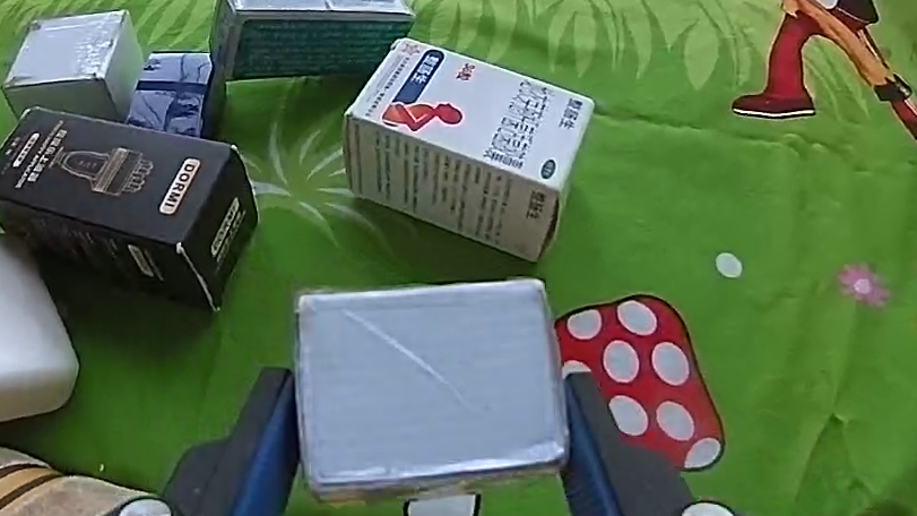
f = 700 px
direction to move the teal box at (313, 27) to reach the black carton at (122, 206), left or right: left
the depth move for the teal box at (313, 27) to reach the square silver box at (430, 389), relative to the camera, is closer
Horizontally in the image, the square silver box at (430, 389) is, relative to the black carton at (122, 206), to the right.
